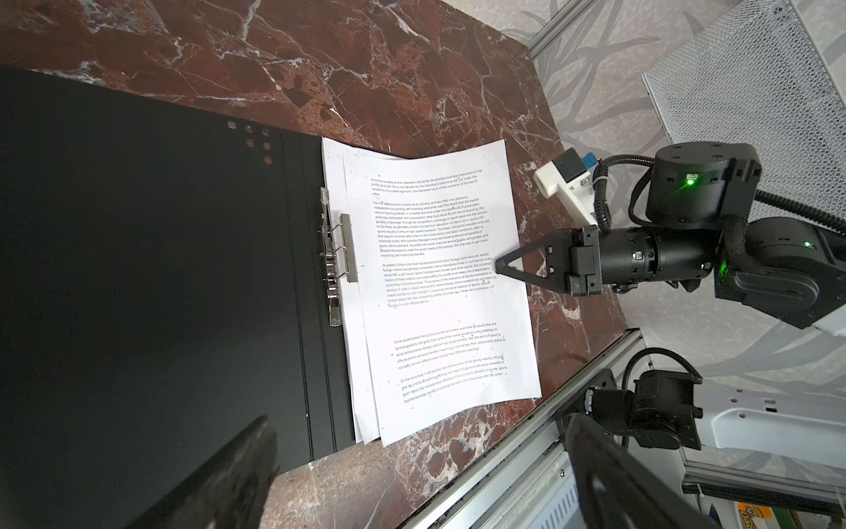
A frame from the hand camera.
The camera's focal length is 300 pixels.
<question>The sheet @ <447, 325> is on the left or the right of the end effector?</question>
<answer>right</answer>
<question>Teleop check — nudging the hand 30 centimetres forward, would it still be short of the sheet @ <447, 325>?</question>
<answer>no</answer>
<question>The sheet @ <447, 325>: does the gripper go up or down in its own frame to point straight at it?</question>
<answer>down</answer>
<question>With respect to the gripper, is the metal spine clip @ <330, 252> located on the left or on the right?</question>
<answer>left</answer>
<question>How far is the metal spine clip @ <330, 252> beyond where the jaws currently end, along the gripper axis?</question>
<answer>22.1 centimetres</answer>
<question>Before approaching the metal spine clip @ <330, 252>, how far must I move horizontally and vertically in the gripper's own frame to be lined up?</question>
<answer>left by 9.1 centimetres, then down by 4.1 centimetres</answer>
